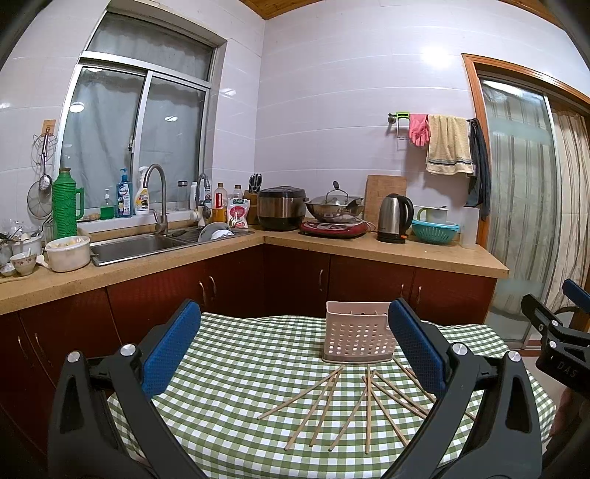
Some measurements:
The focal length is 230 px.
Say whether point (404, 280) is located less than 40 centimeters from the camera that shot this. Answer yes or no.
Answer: No.
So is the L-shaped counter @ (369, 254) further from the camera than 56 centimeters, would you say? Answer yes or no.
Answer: Yes.
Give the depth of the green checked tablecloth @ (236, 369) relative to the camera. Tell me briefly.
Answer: 46.0 centimeters from the camera.
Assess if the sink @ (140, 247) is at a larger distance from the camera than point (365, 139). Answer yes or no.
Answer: No.
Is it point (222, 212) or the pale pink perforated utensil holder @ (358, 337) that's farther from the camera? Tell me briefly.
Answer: The farther one is point (222, 212).
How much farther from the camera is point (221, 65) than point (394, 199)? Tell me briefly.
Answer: About 32.7 centimeters further away.
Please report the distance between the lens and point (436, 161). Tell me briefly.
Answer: It's roughly 108.4 centimeters from the lens.
